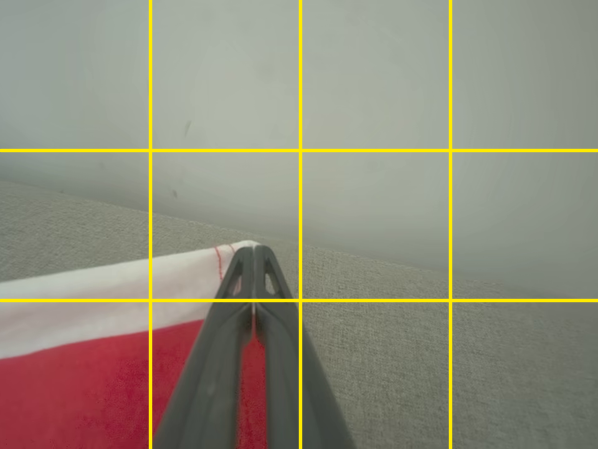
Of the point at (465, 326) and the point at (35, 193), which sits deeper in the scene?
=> The point at (35, 193).
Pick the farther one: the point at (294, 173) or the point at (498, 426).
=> The point at (294, 173).
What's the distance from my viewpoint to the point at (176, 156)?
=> 323 mm.
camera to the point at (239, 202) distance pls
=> 348 mm.
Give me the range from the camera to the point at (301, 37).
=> 241 mm.
